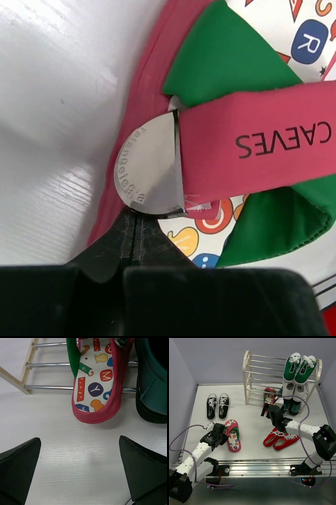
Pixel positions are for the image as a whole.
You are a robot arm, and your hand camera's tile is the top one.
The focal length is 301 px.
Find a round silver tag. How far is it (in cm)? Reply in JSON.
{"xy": [148, 163], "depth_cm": 13.1}
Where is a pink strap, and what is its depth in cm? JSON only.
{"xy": [262, 140], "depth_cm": 12.7}
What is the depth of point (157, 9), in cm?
15.4
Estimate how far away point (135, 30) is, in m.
0.154
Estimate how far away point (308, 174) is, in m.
0.133
